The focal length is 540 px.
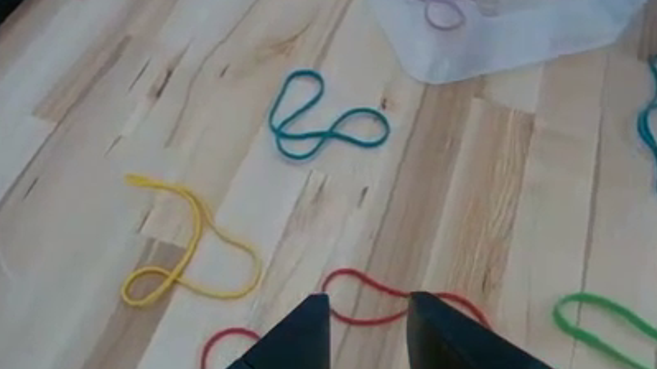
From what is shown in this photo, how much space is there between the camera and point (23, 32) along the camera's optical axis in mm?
413

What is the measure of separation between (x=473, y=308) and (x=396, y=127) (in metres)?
0.135

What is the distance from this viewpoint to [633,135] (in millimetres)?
370

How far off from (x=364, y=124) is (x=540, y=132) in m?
0.121

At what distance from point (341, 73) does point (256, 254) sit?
15.7cm

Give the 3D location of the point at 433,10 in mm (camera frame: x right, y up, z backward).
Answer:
(72, 118, -374)

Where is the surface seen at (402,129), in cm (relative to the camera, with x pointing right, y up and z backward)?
(5.0, 3.7, -36.8)

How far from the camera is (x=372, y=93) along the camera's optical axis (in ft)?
1.267

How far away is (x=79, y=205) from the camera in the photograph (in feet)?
1.086

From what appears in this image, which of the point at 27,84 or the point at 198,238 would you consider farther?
the point at 27,84

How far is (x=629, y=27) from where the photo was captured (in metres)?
0.431

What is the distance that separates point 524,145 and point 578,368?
15.0 cm

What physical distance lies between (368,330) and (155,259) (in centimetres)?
13.1

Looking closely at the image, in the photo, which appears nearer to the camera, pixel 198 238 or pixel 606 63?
pixel 198 238

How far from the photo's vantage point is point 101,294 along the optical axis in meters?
0.299

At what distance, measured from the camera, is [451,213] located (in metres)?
0.333

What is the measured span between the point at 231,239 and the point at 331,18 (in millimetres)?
205

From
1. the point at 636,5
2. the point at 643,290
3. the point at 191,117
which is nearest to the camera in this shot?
the point at 643,290

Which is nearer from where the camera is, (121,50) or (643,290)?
(643,290)

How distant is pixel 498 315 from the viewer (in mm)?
297

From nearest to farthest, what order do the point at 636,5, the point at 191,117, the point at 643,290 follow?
the point at 643,290 < the point at 191,117 < the point at 636,5

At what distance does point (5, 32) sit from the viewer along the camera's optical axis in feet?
1.354

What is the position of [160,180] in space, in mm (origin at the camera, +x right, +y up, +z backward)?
(-108, 2, -342)
